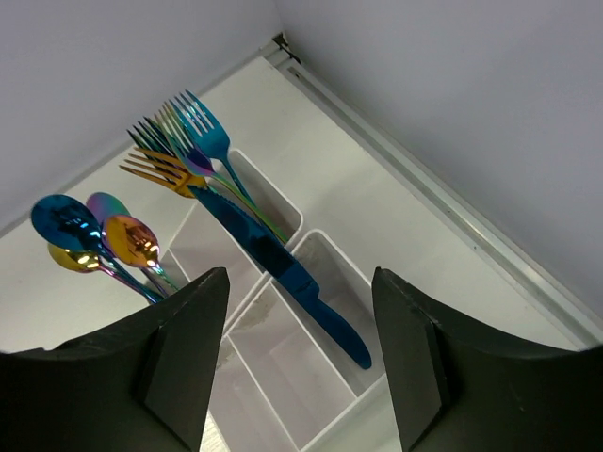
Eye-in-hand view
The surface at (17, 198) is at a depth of 52cm.
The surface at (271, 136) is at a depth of 46cm.
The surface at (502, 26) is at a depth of 24cm.
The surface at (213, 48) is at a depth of 53cm.
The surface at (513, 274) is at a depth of 34cm.
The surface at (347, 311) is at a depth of 34cm.
